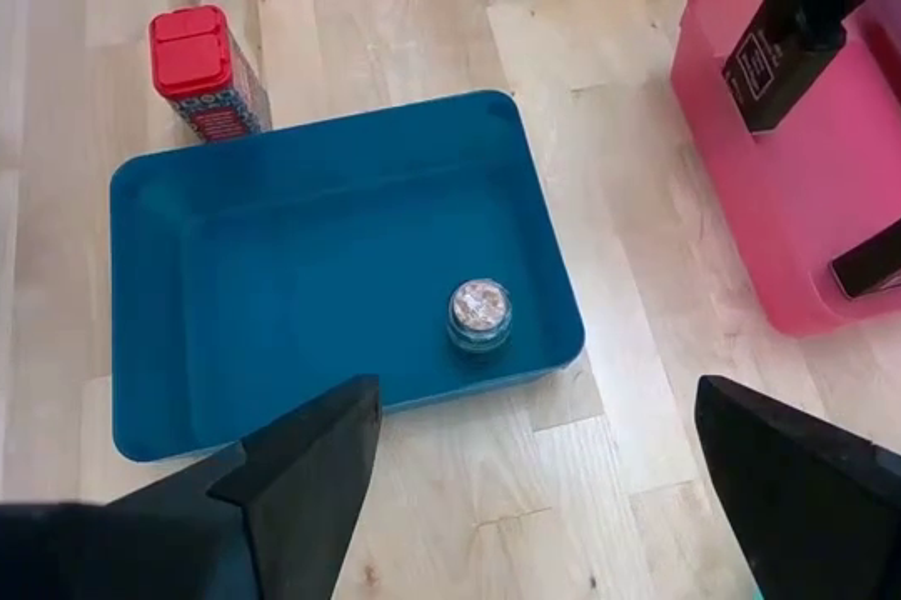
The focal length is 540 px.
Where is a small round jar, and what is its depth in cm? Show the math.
Position in the image: (479, 302)
Edge pixels: (449, 315), (511, 315)
Size in the image = 511 - 449 = 62 px
Physical size ≈ 3.5 cm
Distance from the camera = focal length · physical size / size in the image = 540 · 3.5 / 62 = 30.5 cm
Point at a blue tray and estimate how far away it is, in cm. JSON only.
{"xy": [302, 234], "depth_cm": 38.7}
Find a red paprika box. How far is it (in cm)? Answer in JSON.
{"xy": [206, 80], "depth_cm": 33.3}
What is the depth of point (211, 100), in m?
0.345
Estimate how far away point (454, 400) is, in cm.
35.0
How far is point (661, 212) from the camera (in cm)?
39.5
